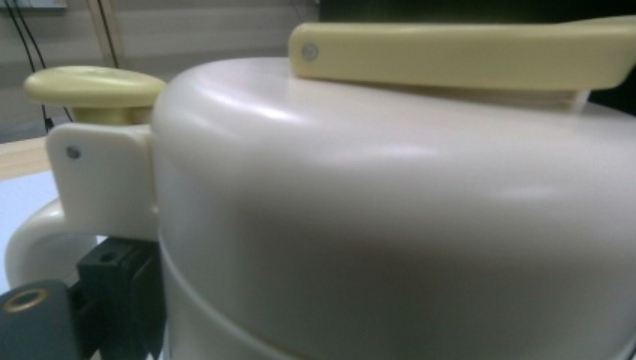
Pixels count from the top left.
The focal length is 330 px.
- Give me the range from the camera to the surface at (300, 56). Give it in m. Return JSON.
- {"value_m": 0.063}
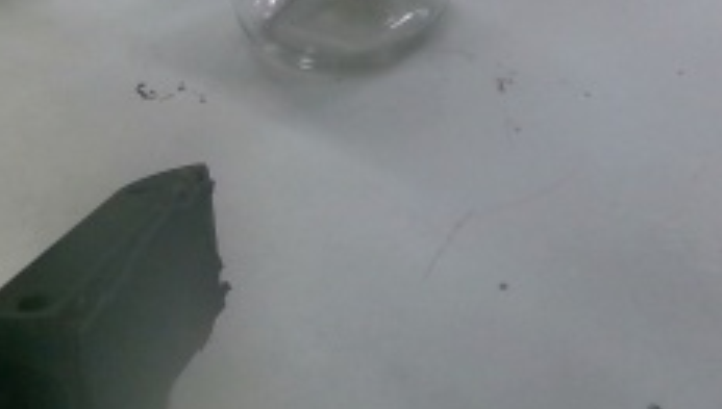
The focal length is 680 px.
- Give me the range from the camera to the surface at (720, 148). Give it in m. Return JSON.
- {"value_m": 0.199}
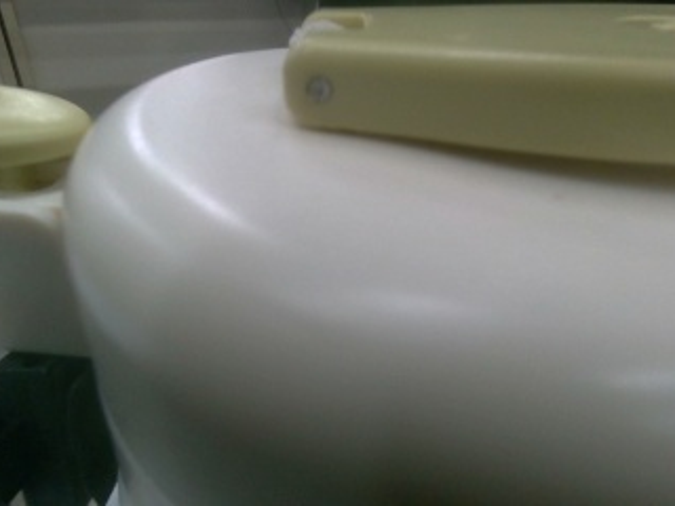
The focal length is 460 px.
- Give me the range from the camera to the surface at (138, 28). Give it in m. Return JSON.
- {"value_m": 1.211}
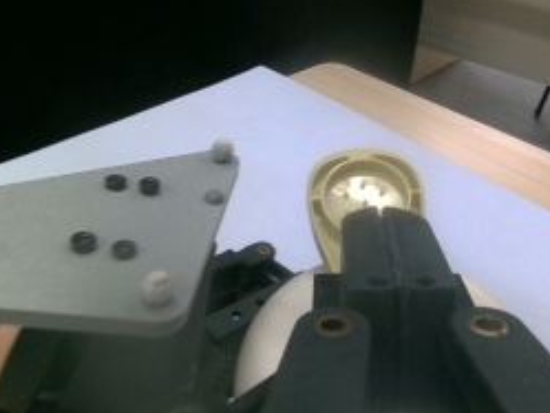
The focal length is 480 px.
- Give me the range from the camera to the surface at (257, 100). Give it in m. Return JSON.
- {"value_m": 0.476}
